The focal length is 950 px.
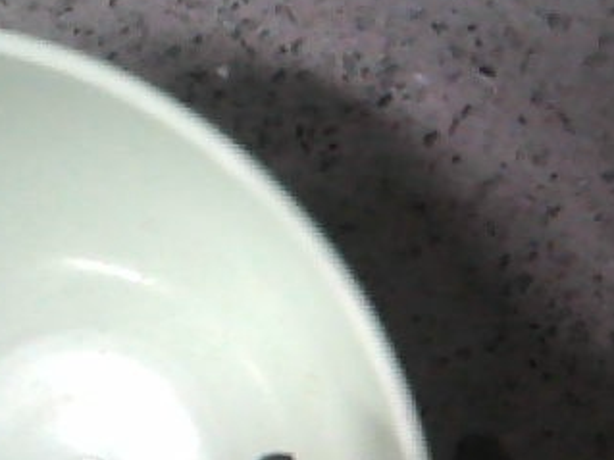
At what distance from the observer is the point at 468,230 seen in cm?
15.8

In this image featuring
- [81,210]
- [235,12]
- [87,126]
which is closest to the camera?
[87,126]

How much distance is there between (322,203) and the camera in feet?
0.539

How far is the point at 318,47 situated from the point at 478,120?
0.101ft

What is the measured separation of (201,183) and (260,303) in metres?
0.023

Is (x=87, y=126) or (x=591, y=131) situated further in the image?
(x=591, y=131)

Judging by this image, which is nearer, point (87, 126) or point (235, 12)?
point (87, 126)

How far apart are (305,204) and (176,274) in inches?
1.15

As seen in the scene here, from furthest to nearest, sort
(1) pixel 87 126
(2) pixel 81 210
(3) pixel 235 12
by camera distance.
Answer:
(3) pixel 235 12 → (2) pixel 81 210 → (1) pixel 87 126

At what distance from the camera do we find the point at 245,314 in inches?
5.60

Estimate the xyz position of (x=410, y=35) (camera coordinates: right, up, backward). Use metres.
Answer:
(0.018, 0.033, -0.163)

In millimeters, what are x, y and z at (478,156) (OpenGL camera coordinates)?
(29, 12, -158)

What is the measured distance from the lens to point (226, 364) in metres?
0.150

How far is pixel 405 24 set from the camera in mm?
163

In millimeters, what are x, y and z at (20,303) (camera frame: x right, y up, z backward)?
(-46, -12, -156)

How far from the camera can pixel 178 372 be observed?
0.154m

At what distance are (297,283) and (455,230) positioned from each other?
4.5 centimetres

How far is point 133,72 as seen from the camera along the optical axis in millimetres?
174

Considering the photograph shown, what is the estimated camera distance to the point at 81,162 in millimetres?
132

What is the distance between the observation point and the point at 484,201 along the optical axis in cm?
15.8

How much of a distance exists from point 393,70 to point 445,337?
0.153 feet

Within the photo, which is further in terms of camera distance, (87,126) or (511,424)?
(511,424)

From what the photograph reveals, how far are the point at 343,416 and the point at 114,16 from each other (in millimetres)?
90
